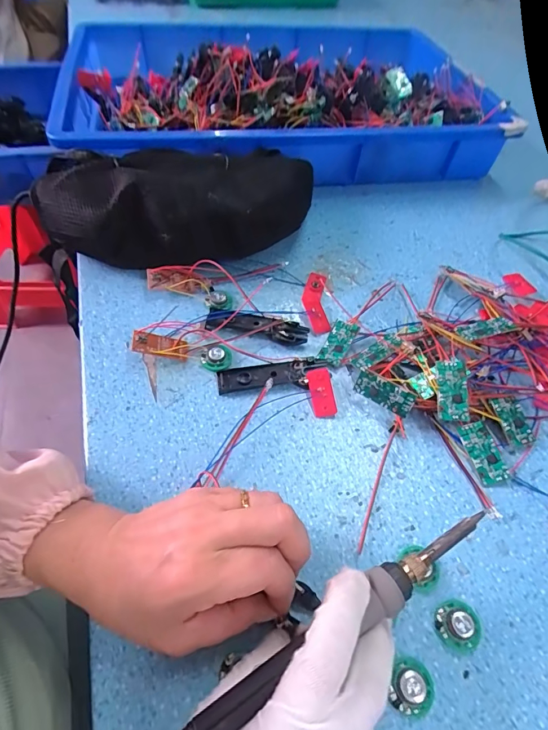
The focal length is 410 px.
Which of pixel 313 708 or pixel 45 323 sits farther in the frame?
pixel 45 323

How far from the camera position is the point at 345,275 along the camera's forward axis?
16.58 inches

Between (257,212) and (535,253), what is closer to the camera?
(257,212)

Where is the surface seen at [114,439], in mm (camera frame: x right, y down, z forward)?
(-118, 56, 303)

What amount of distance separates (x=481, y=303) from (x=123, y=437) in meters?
0.348

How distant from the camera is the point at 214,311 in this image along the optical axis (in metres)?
0.381

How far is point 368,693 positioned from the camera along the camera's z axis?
17.4 cm

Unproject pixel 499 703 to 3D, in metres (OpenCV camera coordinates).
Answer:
(0.124, 0.186, 0.223)

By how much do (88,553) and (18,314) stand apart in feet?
4.012

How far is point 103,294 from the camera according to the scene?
1.264 feet

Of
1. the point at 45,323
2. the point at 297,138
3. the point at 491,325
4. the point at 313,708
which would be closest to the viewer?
the point at 313,708

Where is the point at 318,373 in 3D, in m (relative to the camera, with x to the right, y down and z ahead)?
(0.036, 0.007, 0.333)

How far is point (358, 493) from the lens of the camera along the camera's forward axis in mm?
289

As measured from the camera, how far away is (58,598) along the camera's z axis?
27.8 centimetres

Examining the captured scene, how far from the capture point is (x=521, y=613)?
0.821ft

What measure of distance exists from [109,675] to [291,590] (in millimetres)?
111

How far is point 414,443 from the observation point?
0.314 metres

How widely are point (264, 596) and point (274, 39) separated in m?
0.680

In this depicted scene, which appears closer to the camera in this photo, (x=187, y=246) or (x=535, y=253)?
(x=187, y=246)

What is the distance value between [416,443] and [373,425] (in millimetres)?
35

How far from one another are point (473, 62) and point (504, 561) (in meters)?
1.458

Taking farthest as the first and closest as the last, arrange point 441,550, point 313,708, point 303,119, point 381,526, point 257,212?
point 303,119 > point 257,212 > point 381,526 > point 441,550 > point 313,708

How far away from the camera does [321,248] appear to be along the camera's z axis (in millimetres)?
448
